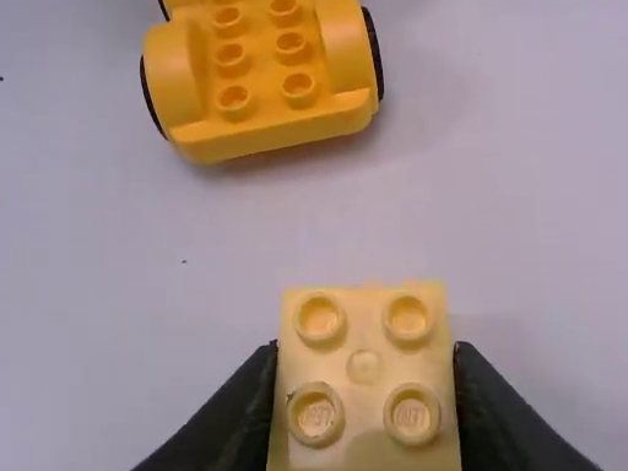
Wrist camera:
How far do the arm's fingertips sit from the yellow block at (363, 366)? Estimated at 1.0 cm.
